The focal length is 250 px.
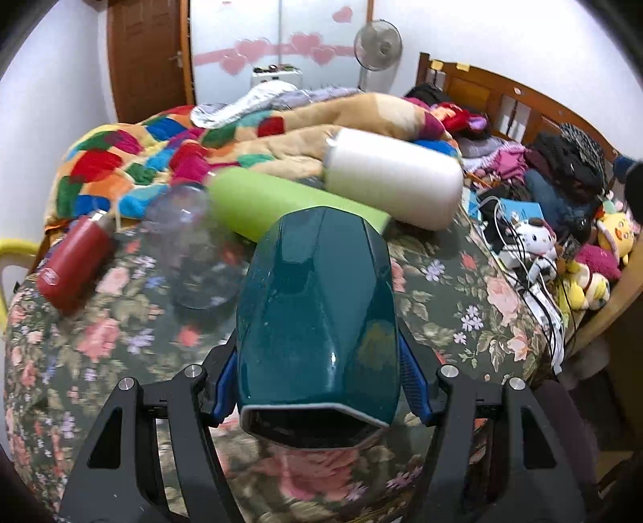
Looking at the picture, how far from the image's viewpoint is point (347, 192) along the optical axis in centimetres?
23.1

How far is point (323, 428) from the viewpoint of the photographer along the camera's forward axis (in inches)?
2.68

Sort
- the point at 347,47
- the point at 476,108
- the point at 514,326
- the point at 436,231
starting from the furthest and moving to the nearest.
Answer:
the point at 347,47 > the point at 476,108 > the point at 436,231 > the point at 514,326

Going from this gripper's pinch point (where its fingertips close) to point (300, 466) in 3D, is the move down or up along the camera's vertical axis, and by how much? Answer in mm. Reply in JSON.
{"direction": "down", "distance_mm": 94}

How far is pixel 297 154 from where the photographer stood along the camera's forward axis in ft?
1.830

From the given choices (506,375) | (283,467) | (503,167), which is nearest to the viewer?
(283,467)

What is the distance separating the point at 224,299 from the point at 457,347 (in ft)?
0.638

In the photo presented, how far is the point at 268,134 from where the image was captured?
0.619m

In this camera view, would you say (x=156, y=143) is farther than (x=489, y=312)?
Yes

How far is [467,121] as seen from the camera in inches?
30.42

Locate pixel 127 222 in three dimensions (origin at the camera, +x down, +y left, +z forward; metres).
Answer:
(-0.075, 0.402, 0.387)

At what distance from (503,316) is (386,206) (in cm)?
16.1

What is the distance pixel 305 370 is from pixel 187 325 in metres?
0.153

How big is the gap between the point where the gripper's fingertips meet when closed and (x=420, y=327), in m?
0.095

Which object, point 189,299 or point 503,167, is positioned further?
point 503,167

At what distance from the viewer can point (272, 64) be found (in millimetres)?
1379

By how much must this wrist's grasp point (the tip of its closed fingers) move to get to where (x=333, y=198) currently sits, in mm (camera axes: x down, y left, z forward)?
(-81, -9, 55)

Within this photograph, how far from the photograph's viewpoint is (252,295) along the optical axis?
0.088m

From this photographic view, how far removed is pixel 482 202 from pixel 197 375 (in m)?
0.800

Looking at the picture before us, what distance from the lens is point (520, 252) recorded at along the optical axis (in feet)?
1.382

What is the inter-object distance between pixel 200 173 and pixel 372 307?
500mm

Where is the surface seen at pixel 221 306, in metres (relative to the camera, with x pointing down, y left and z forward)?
(0.038, 0.082, 0.187)

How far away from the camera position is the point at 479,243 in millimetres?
250

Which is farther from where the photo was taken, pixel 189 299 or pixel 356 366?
pixel 189 299

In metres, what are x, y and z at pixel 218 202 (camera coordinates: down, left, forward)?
(-0.050, 0.093, 0.202)

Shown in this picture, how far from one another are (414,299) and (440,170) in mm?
120

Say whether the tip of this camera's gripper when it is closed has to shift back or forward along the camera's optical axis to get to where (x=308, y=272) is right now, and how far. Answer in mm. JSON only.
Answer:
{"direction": "back", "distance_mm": 52}
